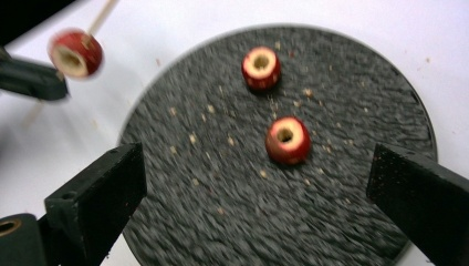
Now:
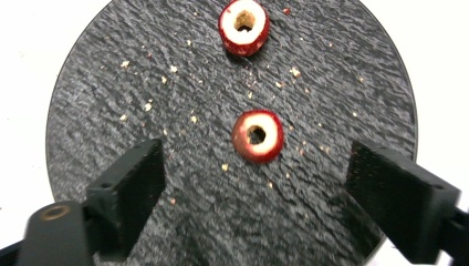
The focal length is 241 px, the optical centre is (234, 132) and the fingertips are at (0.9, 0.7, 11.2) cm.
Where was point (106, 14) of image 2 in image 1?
[156, 85]
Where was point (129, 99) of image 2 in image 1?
[178, 138]
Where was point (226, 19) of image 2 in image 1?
[246, 63]
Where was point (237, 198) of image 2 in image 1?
[278, 200]
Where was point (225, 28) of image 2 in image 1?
[246, 69]
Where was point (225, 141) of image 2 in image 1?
[259, 153]
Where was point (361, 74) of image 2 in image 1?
[361, 82]
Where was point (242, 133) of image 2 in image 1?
[273, 136]
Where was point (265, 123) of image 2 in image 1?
[291, 124]
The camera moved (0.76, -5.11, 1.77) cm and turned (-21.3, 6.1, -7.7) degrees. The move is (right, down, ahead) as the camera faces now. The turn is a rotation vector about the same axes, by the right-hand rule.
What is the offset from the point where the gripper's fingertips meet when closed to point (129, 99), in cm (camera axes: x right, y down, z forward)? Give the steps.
In image 1: (178, 138)
Lens distortion: small
Without the rotation = (178, 138) rotated by (21.3, -6.1, 7.7) degrees = (151, 33)
Parallax in y = 33 − 99 = -66 px
Pixels from centre = 33 − 132 = -99 px
Depth = (focal length × move down − pixels from centre × move ahead) / parallax = (241 × (-5.11) − (-99) × 1.77) / (-66) = (-1231.51 − (-175.23)) / (-66) = -1056.28 / (-66) = 16.0 cm
Right of the camera = (x − centre x) × depth / focal length = (129 − 234) × 16.0 / 241 = -7.0 cm
Down from the camera = (y − centre y) × depth / focal length = (99 − 132) × 16.0 / 241 = -2.2 cm
Offset = (right, down, depth) − fingertips = (-7.0, -2.2, 16.0) − (0.9, 0.7, 11.2) = (-7.9, -2.9, 4.8) cm
Would closing now pinch that exact spot? no
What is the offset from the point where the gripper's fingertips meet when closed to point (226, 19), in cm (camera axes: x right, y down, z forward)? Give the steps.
In image 1: (246, 63)
Lens distortion: small
Without the rotation = (246, 63) rotated by (21.3, -6.1, 7.7) degrees = (238, -50)
Parallax in y = -50 − 19 = -69 px
Pixels from centre = -50 − 132 = -182 px
Depth = (focal length × move down − pixels from centre × move ahead) / parallax = (241 × (-5.11) − (-182) × 1.77) / (-69) = (-1231.51 − (-322.14)) / (-69) = -909.37 / (-69) = 13.2 cm
Right of the camera = (x − centre x) × depth / focal length = (226 − 234) × 13.2 / 241 = -0.4 cm
Down from the camera = (y − centre y) × depth / focal length = (19 − 132) × 13.2 / 241 = -6.2 cm
Offset = (right, down, depth) − fingertips = (-0.4, -6.2, 13.2) − (0.9, 0.7, 11.2) = (-1.3, -6.9, 2.0) cm
Would closing now pinch that exact spot? no
